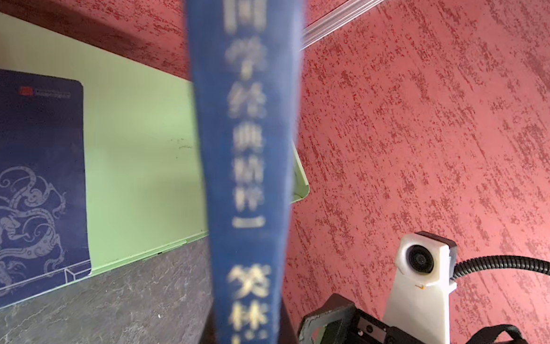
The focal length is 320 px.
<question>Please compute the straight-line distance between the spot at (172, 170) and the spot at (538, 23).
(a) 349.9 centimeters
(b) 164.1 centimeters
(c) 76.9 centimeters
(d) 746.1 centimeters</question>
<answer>(c)</answer>
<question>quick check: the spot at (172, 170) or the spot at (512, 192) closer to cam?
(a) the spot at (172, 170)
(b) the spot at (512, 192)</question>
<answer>(a)</answer>
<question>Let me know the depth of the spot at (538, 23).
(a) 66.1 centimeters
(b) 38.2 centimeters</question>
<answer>(a)</answer>
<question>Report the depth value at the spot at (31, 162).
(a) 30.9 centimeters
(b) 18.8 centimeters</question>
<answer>(b)</answer>
